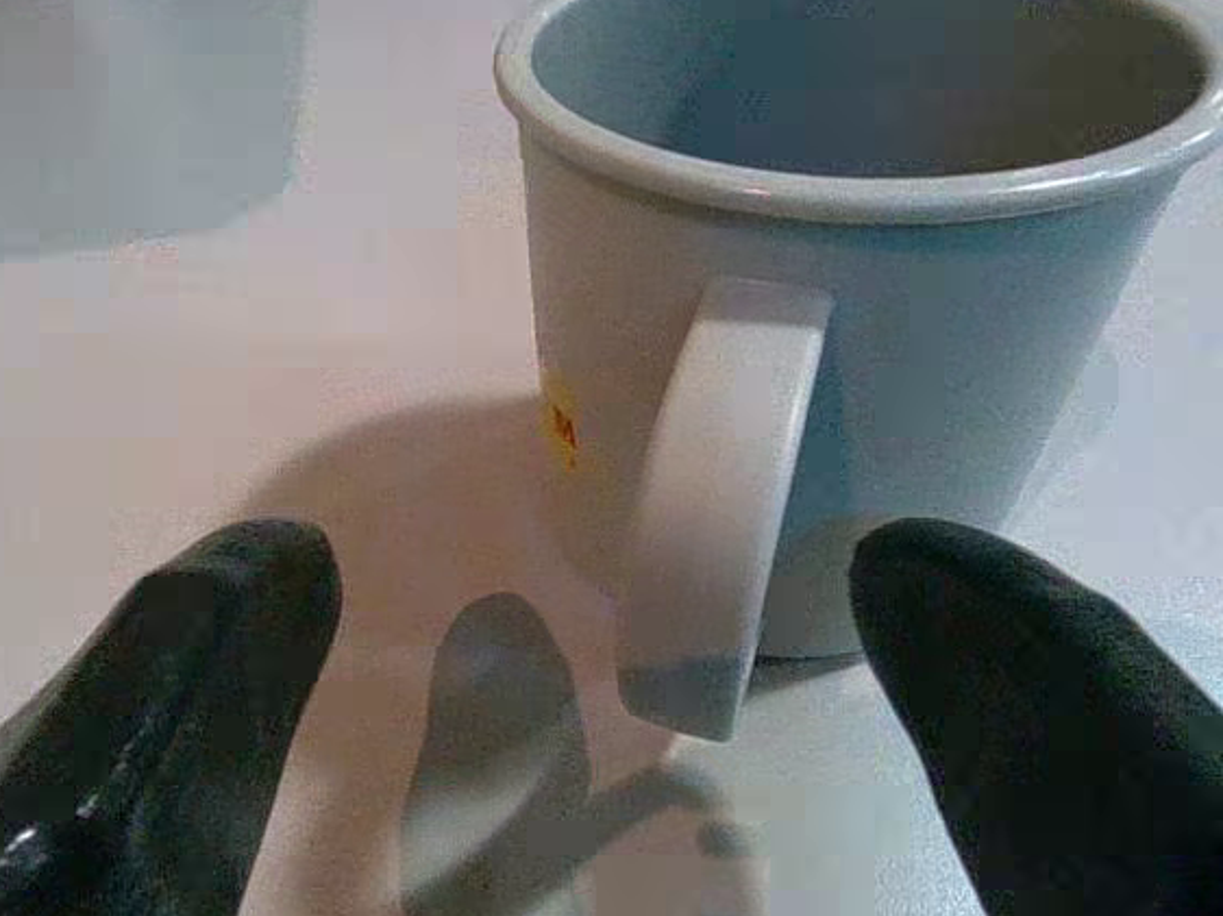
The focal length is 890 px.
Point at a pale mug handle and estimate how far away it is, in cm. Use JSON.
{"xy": [727, 434], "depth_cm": 8.4}
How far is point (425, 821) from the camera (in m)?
0.13
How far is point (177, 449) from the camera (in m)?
0.18
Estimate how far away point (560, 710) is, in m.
0.14
